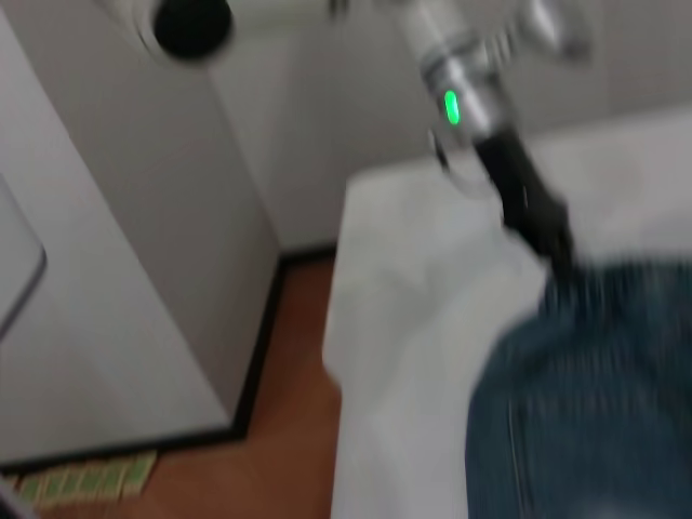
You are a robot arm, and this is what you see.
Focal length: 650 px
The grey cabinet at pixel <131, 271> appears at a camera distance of 4 feet.
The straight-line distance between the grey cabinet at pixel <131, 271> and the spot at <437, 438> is 3 feet.
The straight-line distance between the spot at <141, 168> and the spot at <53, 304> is 1 foot.
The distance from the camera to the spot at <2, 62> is 3 feet.
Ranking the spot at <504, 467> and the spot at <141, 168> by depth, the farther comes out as the spot at <141, 168>.
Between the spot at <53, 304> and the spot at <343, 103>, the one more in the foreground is the spot at <53, 304>.
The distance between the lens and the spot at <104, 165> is 4 feet.
